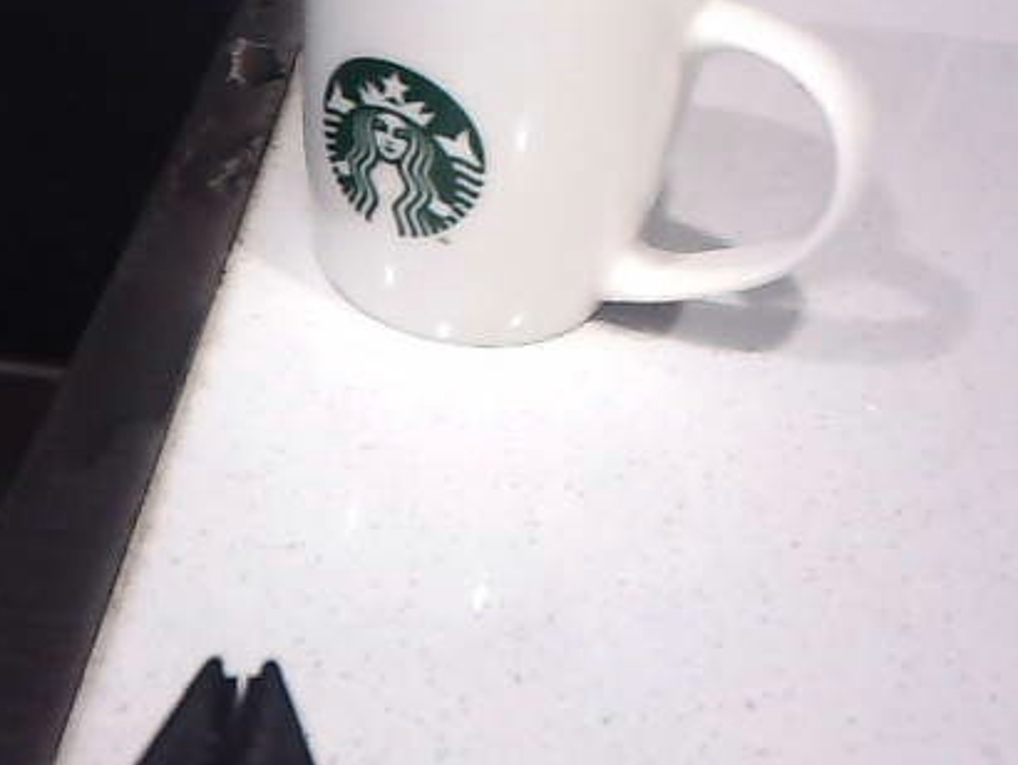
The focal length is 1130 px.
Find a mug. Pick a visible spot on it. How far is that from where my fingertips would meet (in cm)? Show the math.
Where the fingertips would meet: pixel (253, 707), depth: about 9.6 cm
Mug: pixel (512, 8), depth: about 19.9 cm
Ahead = object depth - fingertip depth = 19.9 - 9.6 = 10.3 cm
Right of the fingertips: about 3.6 cm
Down from the fingertips: about -8.3 cm
Straight-line distance = sqrt(ahead^2 + right^2 + down^2) = sqrt(10.3^2 + 3.6^2 + (-8.3)^2) = 13.7 cm
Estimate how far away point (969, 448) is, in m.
0.239
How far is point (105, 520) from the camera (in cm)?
20.1
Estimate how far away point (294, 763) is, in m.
0.083
